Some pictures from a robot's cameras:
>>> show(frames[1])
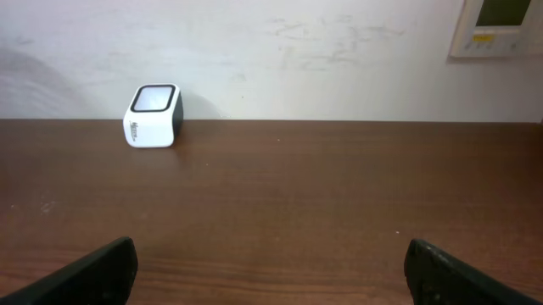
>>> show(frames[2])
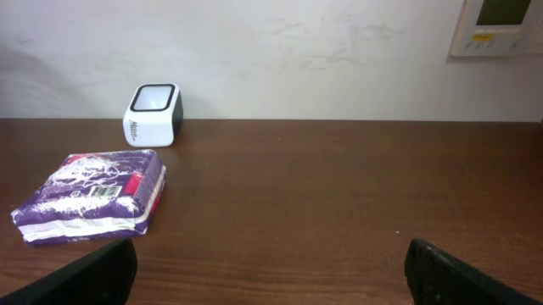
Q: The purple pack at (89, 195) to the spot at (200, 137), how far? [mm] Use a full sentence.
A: The distance of the purple pack at (89, 195) from the spot at (200, 137) is about 271 millimetres.
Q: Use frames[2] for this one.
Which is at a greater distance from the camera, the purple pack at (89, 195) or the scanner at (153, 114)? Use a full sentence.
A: Comparing the purple pack at (89, 195) with the scanner at (153, 114), the object at greater depth is the scanner.
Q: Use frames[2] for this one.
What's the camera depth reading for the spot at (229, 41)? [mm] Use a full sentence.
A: The camera's distance to the spot at (229, 41) comes out to 552 millimetres.
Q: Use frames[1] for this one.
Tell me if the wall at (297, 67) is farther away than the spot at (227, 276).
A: Yes
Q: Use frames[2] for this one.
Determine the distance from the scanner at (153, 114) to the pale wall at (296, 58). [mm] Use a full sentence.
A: Going straight from the scanner at (153, 114) to the pale wall at (296, 58) covers 300 millimetres.
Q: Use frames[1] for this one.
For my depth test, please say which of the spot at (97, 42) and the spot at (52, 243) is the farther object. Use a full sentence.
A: Of the spot at (97, 42) and the spot at (52, 243), the one sitting further away is the spot at (97, 42).
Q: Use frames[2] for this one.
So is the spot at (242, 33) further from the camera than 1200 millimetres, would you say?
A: No
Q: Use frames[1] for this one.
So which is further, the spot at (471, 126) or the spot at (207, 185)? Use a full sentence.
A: Between the spot at (207, 185) and the spot at (471, 126), the one that lies farther from the camera is the spot at (471, 126).
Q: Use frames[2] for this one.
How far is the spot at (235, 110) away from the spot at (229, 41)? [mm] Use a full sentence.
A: Between the spot at (235, 110) and the spot at (229, 41), the distance is 148 millimetres.
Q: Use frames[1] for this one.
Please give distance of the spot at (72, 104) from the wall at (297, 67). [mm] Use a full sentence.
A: The straight-line distance between the spot at (72, 104) and the wall at (297, 67) is 527 millimetres.
